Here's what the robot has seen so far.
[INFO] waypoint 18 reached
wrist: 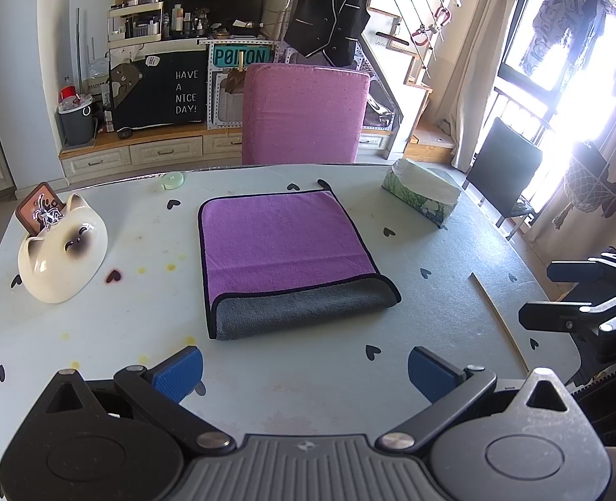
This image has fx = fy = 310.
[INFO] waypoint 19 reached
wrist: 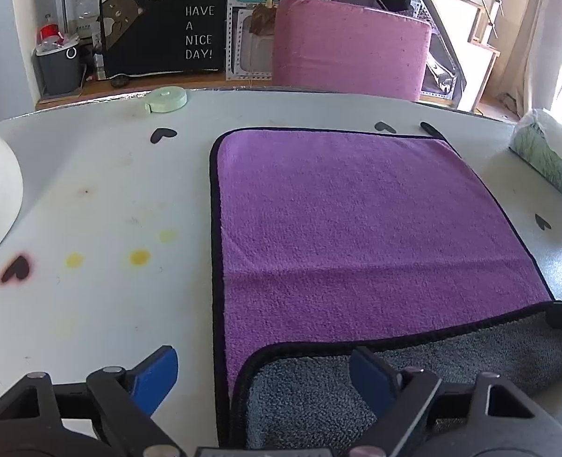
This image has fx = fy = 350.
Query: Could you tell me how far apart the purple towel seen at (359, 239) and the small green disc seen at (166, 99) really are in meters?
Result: 0.274 metres
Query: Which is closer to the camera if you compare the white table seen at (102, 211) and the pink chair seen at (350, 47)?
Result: the white table
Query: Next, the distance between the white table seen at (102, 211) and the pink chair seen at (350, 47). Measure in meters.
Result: 1.455 metres
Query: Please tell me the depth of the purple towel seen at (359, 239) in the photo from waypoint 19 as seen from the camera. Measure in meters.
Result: 0.260 metres
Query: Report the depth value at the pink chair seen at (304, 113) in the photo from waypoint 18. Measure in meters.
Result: 1.704 metres
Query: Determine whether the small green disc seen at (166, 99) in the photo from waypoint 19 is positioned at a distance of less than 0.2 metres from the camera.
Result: no
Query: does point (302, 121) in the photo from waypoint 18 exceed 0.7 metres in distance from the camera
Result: yes
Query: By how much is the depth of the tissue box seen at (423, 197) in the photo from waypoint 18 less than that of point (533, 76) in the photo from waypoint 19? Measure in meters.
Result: 1.283 metres
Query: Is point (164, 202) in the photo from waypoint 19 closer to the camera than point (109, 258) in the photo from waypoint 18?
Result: yes
